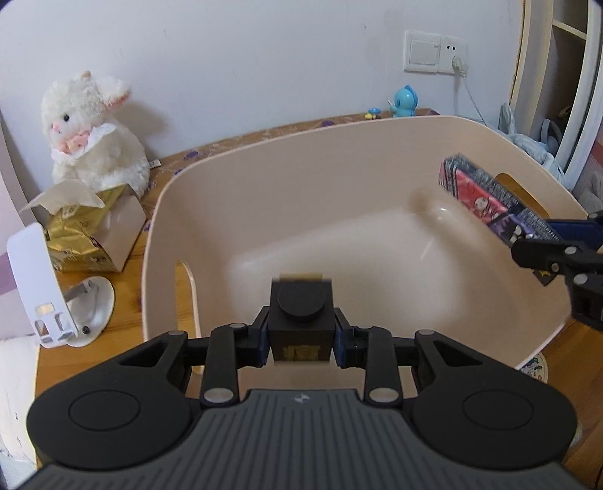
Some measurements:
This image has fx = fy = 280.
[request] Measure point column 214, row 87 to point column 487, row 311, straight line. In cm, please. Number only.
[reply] 49.3
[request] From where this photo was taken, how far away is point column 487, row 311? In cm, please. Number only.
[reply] 21.7
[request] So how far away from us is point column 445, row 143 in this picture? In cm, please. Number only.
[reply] 24.7
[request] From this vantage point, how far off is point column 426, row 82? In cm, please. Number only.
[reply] 48.8
